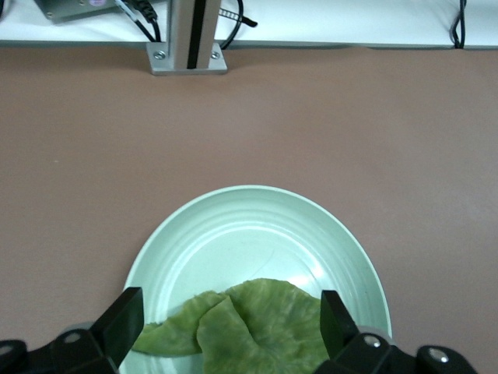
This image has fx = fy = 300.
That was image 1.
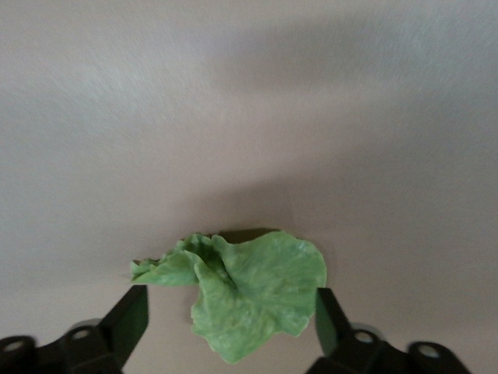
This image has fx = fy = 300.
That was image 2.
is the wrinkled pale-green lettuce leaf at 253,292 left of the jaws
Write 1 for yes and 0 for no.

0

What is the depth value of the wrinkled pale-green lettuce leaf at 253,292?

Somewhere near 23.2 cm.

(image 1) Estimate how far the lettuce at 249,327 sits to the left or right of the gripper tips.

Estimate: 0.9 cm to the right.

